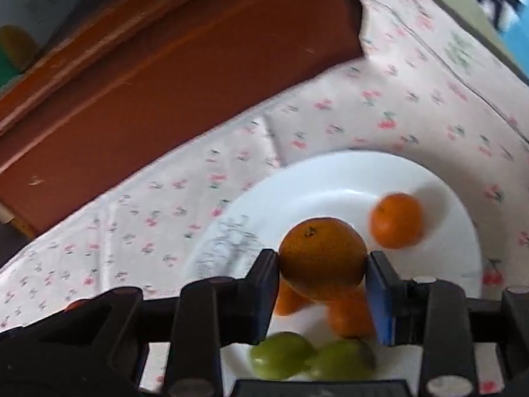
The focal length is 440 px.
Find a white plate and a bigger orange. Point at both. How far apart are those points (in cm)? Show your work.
White plate: pixel (340, 184), depth ≈ 30.8 cm
Bigger orange: pixel (324, 254), depth ≈ 13.7 cm
Gap across the image ≈ 1.8 cm
Depth gap = 30.8 - 13.7 = 17.1 cm
Straight-line distance = √(gap across the image² + depth gap²) = √(1.8² + 17.1²) = 17.2 cm
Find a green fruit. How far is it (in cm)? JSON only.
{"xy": [278, 358], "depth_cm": 21.7}
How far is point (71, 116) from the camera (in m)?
0.363
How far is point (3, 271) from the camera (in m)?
0.436
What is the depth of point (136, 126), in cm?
39.4
